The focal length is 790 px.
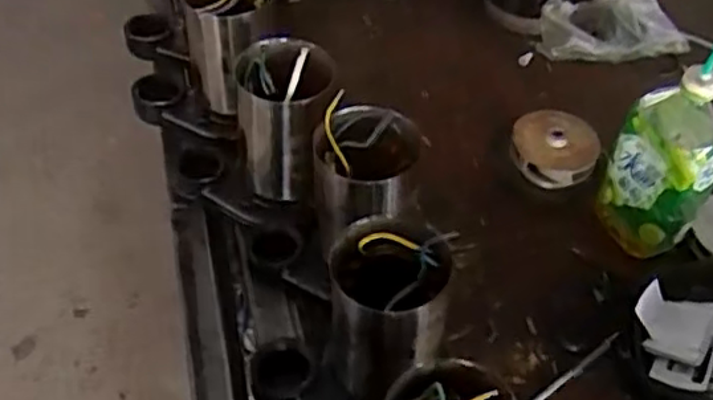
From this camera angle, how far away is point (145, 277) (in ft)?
5.38

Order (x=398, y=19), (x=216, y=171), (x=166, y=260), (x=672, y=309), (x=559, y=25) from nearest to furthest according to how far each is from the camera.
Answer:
(x=672, y=309), (x=216, y=171), (x=559, y=25), (x=398, y=19), (x=166, y=260)

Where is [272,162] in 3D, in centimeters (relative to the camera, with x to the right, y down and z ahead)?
(-8.3, -3.8, 79.4)

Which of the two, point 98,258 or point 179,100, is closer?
point 179,100

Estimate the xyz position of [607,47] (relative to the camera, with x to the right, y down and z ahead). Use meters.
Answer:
(0.325, -0.198, 0.993)

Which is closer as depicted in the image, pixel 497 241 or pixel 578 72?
pixel 497 241

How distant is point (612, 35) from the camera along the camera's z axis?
102.2 cm

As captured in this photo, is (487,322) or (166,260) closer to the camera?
(487,322)

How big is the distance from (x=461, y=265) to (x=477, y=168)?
0.497 ft

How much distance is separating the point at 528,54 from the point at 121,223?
106.7 cm

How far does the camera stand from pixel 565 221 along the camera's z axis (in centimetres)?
85.2

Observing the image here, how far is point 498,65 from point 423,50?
102 millimetres

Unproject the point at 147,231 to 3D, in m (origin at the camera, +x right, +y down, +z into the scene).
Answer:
(-0.434, 0.064, 1.706)

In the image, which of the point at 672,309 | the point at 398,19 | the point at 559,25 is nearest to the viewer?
the point at 672,309

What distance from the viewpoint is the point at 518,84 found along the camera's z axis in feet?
3.40

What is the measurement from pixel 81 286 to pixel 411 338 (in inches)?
47.19

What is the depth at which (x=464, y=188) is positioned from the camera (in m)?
0.90

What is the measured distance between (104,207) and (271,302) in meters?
1.16

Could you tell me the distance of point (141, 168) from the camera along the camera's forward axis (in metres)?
1.82

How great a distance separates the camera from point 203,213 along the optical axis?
820 millimetres

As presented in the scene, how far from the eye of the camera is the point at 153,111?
2.919 feet

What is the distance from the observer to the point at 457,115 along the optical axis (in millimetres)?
1027

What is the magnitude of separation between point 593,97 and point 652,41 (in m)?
0.11
